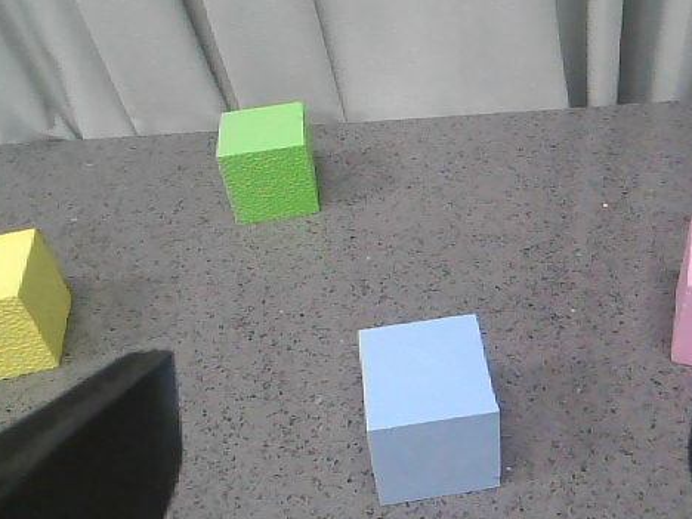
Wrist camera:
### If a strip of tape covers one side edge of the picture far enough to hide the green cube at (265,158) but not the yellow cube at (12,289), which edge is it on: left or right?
right

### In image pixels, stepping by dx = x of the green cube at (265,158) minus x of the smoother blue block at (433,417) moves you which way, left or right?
left

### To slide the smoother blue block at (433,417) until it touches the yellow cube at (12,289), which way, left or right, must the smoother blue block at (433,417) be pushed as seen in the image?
left

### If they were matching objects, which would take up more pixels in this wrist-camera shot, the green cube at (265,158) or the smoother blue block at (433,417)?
the smoother blue block

